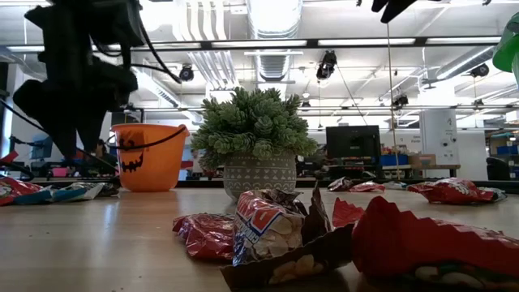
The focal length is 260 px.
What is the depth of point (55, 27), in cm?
35.5
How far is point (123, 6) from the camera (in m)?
0.36
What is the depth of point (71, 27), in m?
0.36
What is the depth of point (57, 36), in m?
0.35
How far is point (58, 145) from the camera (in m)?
0.36
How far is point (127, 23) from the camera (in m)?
0.36
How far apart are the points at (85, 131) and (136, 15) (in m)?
0.18
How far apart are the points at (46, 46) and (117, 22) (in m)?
0.10
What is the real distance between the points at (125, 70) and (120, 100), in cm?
10.3
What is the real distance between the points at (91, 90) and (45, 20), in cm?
12.6
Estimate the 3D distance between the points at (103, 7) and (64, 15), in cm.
5.6
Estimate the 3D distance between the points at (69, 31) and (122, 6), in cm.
8.0
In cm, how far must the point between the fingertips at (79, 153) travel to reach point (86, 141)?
2.9
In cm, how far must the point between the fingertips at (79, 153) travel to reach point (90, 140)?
2.9
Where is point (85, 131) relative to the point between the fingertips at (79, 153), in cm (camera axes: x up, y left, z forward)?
2.9, -1.9, -1.7
